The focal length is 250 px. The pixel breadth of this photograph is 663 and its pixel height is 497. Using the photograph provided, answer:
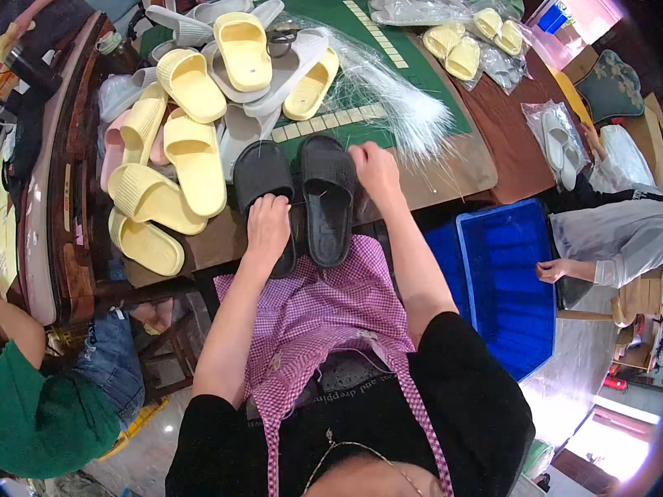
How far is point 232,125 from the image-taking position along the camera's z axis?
19.30 inches

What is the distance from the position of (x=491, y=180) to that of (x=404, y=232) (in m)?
0.38

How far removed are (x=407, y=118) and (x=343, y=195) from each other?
0.848 ft

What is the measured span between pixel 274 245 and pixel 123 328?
0.53 meters

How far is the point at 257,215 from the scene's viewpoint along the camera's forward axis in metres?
0.41

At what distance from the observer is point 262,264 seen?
39.7 centimetres

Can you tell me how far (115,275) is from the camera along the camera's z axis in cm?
43.7

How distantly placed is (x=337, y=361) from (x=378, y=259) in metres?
0.28

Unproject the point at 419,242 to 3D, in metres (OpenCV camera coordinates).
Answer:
(0.143, -0.009, 0.395)

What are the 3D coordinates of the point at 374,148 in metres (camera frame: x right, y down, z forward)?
(0.074, -0.169, 0.404)

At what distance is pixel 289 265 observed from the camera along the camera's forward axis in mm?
491

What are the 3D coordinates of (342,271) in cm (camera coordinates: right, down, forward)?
(2.4, 4.8, 53.4)

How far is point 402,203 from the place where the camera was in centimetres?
40.1

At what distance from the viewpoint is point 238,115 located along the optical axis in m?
0.49

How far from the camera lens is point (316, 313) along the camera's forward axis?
50.9cm

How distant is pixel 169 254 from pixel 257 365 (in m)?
0.29

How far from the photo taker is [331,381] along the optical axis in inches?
10.99

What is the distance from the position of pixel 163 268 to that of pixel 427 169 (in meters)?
0.62
